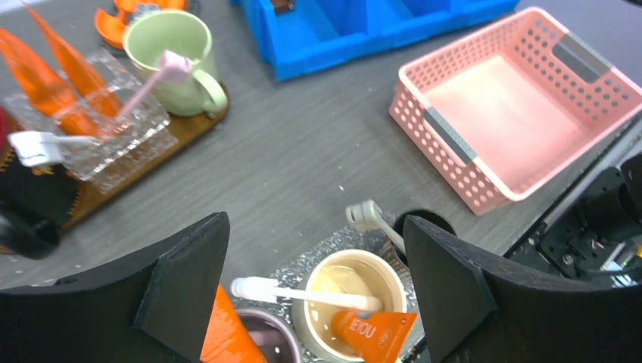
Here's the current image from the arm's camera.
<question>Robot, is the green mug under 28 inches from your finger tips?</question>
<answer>yes</answer>
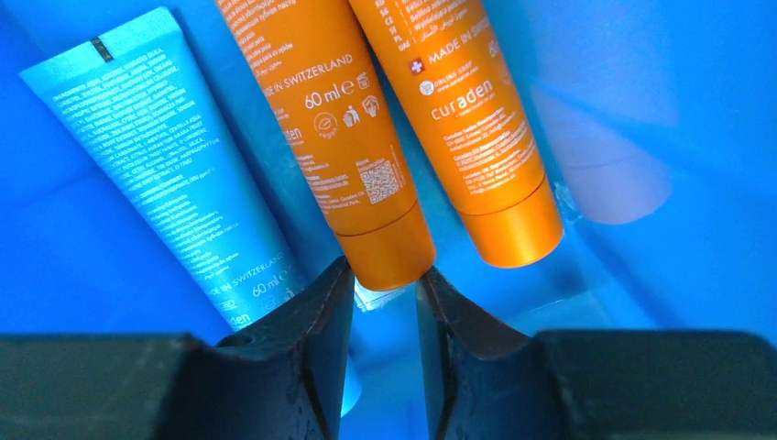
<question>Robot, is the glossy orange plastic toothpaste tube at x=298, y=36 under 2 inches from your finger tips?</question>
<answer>no</answer>
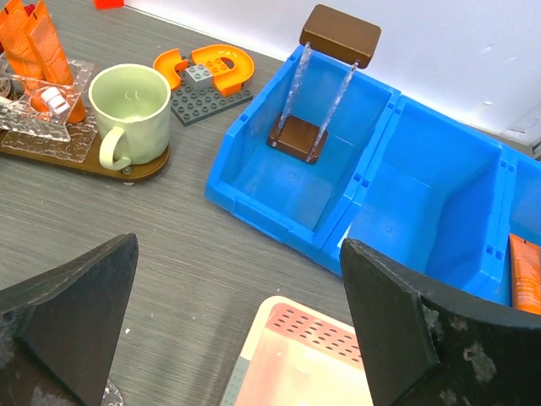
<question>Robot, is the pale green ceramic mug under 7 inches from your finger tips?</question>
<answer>no</answer>
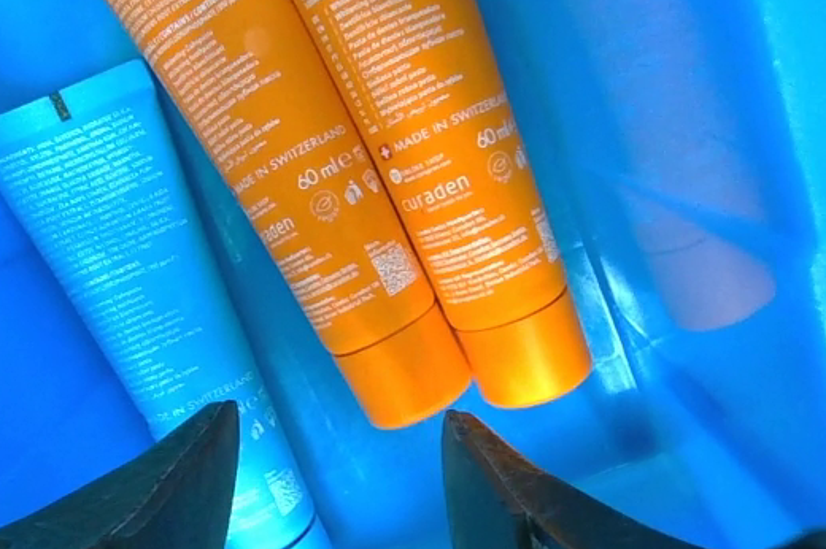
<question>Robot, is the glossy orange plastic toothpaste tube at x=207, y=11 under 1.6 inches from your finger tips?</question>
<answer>no</answer>
